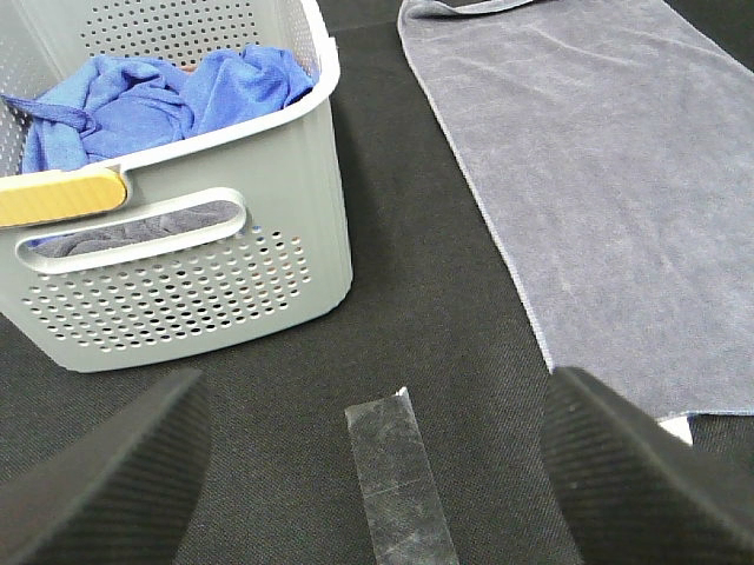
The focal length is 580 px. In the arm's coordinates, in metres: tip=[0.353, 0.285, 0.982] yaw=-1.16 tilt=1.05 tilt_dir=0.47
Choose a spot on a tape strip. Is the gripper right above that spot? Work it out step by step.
Tape strip: pixel (398, 476)
Where the gripper would land: below the image
Offset right in the image ≈ -0.001 m
Offset up in the image ≈ 0.069 m
Image right, in the arm's axes = (cos(yaw), sin(yaw)) = (cos(-1.16), sin(-1.16)) = (0.399, -0.917)
Image up, in the arm's axes = (-sin(yaw), cos(yaw)) = (0.917, 0.399)
Move = offset right · image right + offset up · image up = -0.001 · (0.399, -0.917) + 0.069 · (0.917, 0.399) = (0.063, 0.028) m
Goal = tip + move = (0.353, 0.285) + (0.063, 0.028) = (0.416, 0.313) m
Distance to move = √(0.063² + 0.028²) = 0.069 m
Lined up (within 0.02 m)? 0.069 ≥ 0.02, so no
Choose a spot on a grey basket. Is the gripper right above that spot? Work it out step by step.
Grey basket: pixel (189, 284)
Where the gripper would land: below the image
Offset right in the image ≈ -0.125 m
Offset up in the image ≈ 0.163 m
Image right, in the arm's axes = (cos(yaw), sin(yaw)) = (cos(-1.16), sin(-1.16)) = (0.399, -0.917)
Image up, in the arm's axes = (-sin(yaw), cos(yaw)) = (0.917, 0.399)
Move = offset right · image right + offset up · image up = -0.125 · (0.399, -0.917) + 0.163 · (0.917, 0.399) = (0.100, 0.180) m
Goal = tip + move = (0.353, 0.285) + (0.100, 0.180) = (0.453, 0.465) m
Distance to move = √(0.100² + 0.180²) = 0.206 m
Lined up (within 0.02 m)? 0.206 ≥ 0.02, so no
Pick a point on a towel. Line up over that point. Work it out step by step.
Towel: pixel (601, 200)
Where the gripper would land: below the image
Offset right in the image ≈ 0.173 m
Offset up in the image ≈ 0.293 m
Image right, in the arm's axes = (cos(yaw), sin(yaw)) = (cos(-1.16), sin(-1.16)) = (0.399, -0.917)
Image up, in the arm's axes = (-sin(yaw), cos(yaw)) = (0.917, 0.399)
Move = offset right · image right + offset up · image up = 0.173 · (0.399, -0.917) + 0.293 · (0.917, 0.399) = (0.338, -0.042) m
Goal = tip + move = (0.353, 0.285) + (0.338, -0.042) = (0.691, 0.243) m
Distance to move = √(0.338² + (-0.042)²) = 0.341 m
Lined up to begin with (within 0.02 m)? 0.341 ≥ 0.02, so no
